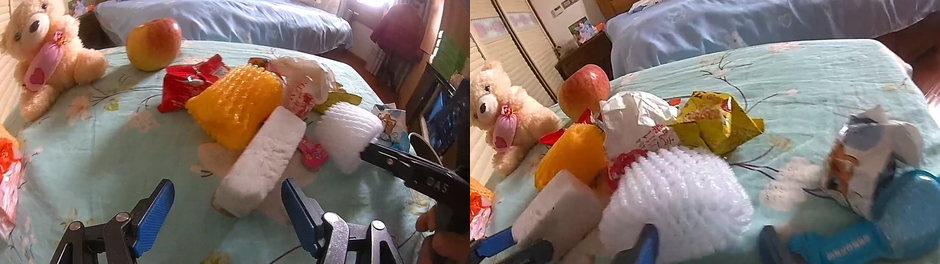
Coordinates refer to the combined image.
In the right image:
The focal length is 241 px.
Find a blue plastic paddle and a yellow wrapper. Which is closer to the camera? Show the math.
Blue plastic paddle: pixel (885, 228), depth ~ 9.0 cm
Yellow wrapper: pixel (717, 123), depth ~ 15.0 cm
Compare the depths: 9.0 < 15.0
Closer to the camera: blue plastic paddle
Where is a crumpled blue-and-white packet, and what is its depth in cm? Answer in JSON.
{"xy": [864, 157], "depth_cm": 9.6}
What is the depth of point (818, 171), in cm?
14.5
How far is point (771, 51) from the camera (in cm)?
28.1
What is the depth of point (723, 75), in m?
0.278
